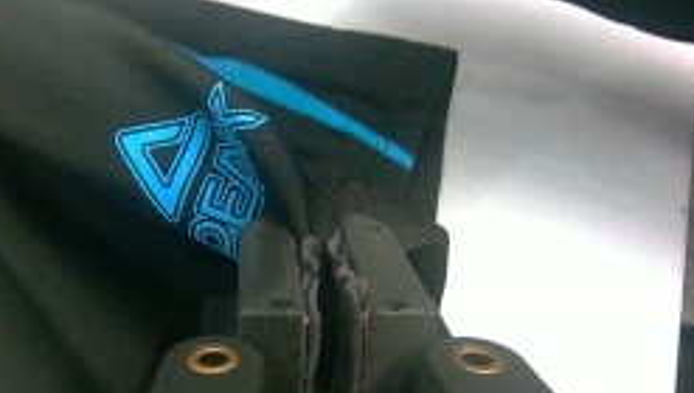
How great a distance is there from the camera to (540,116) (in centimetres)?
25.8

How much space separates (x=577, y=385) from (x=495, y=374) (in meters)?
0.143

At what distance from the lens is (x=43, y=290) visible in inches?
6.80

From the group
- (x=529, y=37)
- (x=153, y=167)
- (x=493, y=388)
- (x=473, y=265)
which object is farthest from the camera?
(x=529, y=37)

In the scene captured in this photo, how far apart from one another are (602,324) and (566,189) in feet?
0.174

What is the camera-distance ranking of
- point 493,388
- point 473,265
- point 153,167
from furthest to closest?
point 473,265, point 153,167, point 493,388

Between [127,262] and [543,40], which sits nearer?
[127,262]

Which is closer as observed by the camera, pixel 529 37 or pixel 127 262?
pixel 127 262

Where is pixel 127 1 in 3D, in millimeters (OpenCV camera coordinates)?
(-93, -83, 255)

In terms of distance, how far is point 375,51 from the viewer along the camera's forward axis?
244 millimetres

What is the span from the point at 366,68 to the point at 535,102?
72 millimetres

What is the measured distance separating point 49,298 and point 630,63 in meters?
0.250

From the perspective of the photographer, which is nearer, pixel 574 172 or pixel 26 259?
pixel 26 259

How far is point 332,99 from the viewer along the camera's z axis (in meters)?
0.235

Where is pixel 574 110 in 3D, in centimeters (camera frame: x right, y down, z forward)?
(8.9, -3.3, 26.3)

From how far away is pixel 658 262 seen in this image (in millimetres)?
229

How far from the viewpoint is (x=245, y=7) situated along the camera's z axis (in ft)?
0.874

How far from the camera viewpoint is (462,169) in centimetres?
23.8

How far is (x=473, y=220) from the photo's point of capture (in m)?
0.226

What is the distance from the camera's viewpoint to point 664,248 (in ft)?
0.764

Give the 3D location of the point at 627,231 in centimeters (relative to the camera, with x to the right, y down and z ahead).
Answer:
(9.9, 1.3, 23.4)

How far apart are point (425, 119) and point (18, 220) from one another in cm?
14.6

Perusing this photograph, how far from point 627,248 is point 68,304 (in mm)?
191
